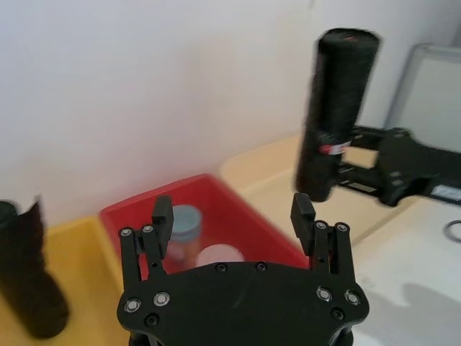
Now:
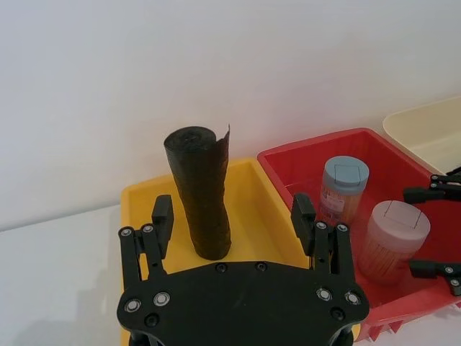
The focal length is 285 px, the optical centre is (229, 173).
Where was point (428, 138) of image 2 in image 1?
[258, 179]
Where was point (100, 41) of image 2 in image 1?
out of view
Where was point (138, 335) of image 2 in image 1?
on the gripper
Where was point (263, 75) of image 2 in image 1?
[86, 135]
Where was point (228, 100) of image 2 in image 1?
[49, 162]
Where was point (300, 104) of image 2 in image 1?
[134, 160]
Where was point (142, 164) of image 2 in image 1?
out of view
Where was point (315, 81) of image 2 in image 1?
[146, 137]
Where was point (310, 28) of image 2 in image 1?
[129, 92]
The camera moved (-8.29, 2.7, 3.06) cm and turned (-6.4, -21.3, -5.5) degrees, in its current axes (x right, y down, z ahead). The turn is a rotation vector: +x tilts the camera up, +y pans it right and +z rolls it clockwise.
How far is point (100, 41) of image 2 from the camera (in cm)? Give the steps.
In image 1: out of view, so can't triangulate
Estimated depth: about 30.6 cm
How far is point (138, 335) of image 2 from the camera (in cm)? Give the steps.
In image 1: it moves with the camera, so can't triangulate
Estimated depth: about 9.6 cm
